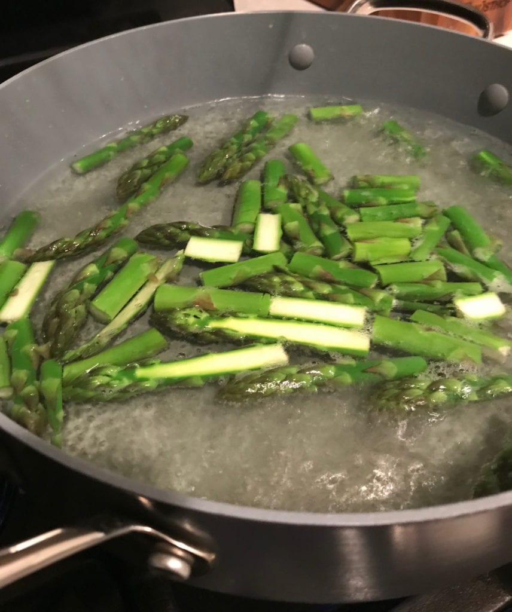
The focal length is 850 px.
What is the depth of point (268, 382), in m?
0.346
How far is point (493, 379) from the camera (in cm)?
35.2
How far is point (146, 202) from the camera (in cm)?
42.8
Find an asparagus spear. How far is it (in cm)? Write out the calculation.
Position in the image: (171, 373)
Opposite edges: (64, 393), (285, 353)
Size in pixels = √((285 - 64)² + (393 - 353)²) = 225 px
Physical size ≈ 9.2 cm
Distance = focal length · physical size / size in pixels = 850 · 9.2 / 225 = 34.8 cm
